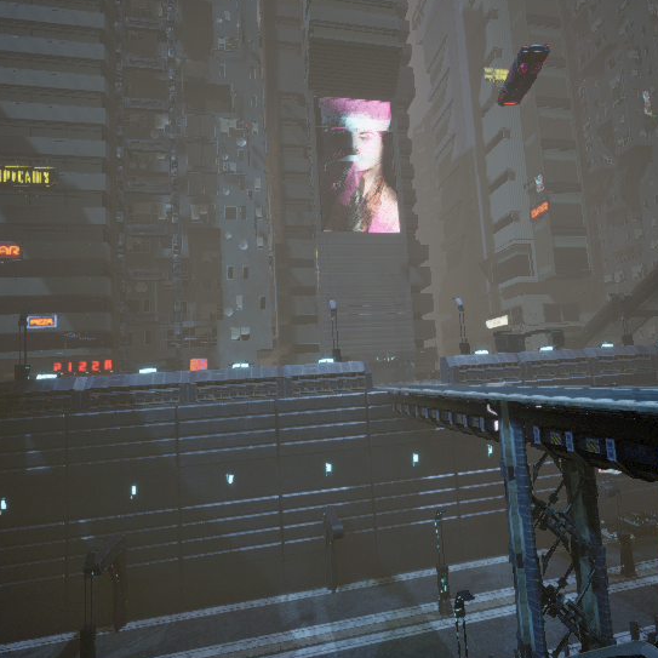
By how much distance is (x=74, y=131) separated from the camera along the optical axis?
114 ft

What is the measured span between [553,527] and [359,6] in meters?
47.1

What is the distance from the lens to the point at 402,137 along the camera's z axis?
45392 millimetres

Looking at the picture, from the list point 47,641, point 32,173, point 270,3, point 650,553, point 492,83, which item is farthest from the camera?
point 492,83

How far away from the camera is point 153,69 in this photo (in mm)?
37626

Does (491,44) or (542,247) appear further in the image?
(491,44)

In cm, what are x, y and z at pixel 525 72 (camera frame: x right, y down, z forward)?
(1269, -1652, 2507)

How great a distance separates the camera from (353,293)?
38279mm

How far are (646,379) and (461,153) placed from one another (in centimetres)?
4862

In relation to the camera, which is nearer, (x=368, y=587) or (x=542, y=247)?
(x=368, y=587)

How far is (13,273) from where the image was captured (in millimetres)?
32596

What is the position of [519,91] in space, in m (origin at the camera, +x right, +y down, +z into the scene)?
(13.17, -16.35, 26.82)

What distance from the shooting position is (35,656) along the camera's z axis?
64.8 ft

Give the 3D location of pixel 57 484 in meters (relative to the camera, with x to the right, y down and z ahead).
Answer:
(-15.47, 8.90, 22.48)

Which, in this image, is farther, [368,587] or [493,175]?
[493,175]

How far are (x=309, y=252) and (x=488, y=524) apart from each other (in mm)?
29419

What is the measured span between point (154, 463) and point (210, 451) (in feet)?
10.5

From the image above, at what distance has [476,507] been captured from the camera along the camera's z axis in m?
26.1

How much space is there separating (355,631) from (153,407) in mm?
16831

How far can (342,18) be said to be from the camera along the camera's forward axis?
127ft

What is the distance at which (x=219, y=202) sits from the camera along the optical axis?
38.8 m

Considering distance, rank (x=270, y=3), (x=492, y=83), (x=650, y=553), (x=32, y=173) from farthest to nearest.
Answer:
(x=492, y=83) → (x=270, y=3) → (x=32, y=173) → (x=650, y=553)

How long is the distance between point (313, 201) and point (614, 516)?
1484 inches
